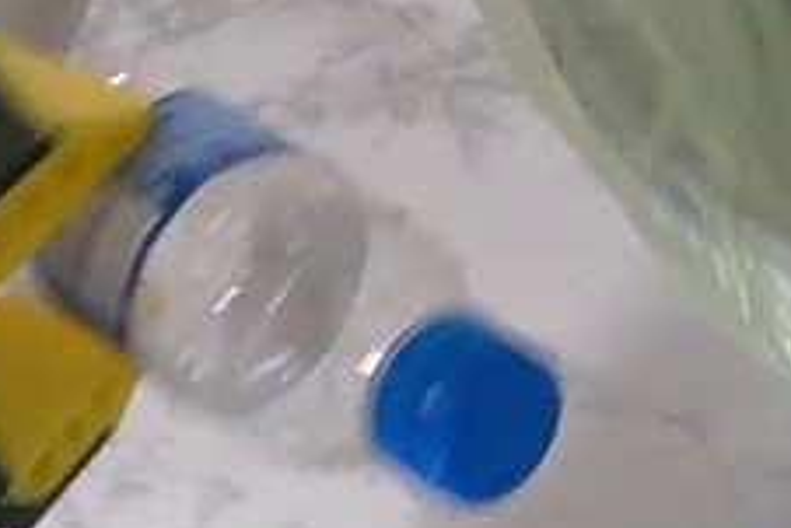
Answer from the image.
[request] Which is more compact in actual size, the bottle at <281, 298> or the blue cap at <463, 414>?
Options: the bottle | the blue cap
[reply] the blue cap
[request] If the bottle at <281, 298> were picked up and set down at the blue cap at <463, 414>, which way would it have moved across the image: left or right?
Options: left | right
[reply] right
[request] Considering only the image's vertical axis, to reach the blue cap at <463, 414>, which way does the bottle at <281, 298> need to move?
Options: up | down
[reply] down
